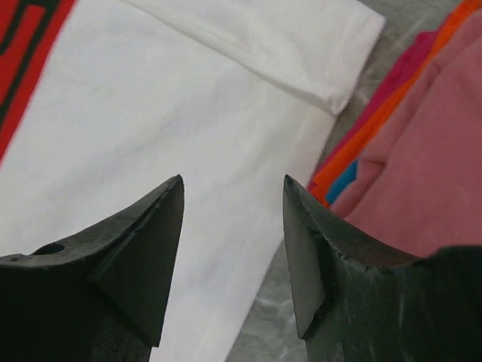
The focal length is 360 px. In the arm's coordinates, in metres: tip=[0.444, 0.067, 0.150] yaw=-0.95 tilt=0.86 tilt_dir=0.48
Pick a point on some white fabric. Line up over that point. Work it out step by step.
White fabric: pixel (202, 57)
Where the gripper would land: (212, 160)
Gap right in the picture ≈ -0.007 m
Gap up in the picture ≈ 0.079 m
Picture right, in the arm's axes = (cos(yaw), sin(yaw)) = (cos(-0.95), sin(-0.95)) = (0.582, -0.813)
Picture up, in the arm's axes = (-sin(yaw), cos(yaw)) = (0.813, 0.582)
Move = gap right * picture right + gap up * picture up = -0.007 * (0.582, -0.813) + 0.079 * (0.813, 0.582) = (0.060, 0.052) m
Goal = tip + move = (0.444, 0.067) + (0.060, 0.052) = (0.504, 0.119) m
Length of the move = sqrt(0.060^2 + 0.052^2) = 0.079 m
Already lined up (within 0.02 m)? 0.079 >= 0.02, so no
